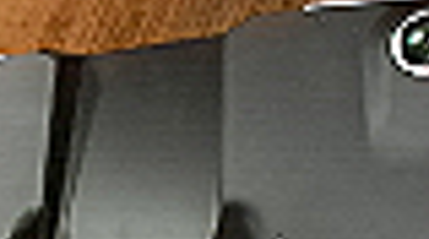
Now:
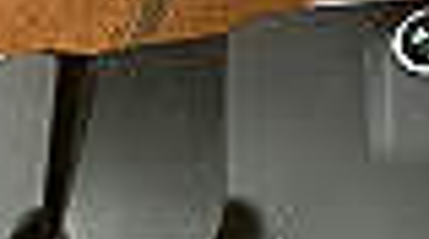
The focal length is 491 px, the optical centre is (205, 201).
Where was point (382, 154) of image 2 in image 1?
[380, 156]
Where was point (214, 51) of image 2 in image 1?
[213, 51]
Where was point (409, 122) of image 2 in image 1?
[409, 126]
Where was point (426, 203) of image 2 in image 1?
[425, 207]
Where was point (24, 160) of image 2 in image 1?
[23, 160]
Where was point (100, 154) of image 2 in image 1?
[99, 155]
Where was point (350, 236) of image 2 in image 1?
out of view
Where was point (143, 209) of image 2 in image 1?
[143, 210]
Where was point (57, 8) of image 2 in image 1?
[55, 5]
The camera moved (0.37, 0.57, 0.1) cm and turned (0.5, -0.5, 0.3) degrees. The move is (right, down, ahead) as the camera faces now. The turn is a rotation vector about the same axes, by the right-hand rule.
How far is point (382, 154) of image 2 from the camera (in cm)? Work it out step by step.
Same point in image 1: (380, 156)
Lens distortion: small
Without the rotation = (380, 156) rotated by (-0.5, 0.5, -0.3) degrees = (384, 159)
Shift in y = 159 − 154 = 5 px, too small to triangulate
Depth by eye ≈ 39.8 cm
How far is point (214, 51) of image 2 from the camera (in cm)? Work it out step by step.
Same point in image 1: (213, 51)
Lens distortion: small
Without the rotation = (213, 51) rotated by (-0.5, 0.5, -0.3) degrees = (216, 56)
Shift in y = 56 − 51 = 5 px, too small to triangulate
Depth by eye ≈ 48.9 cm
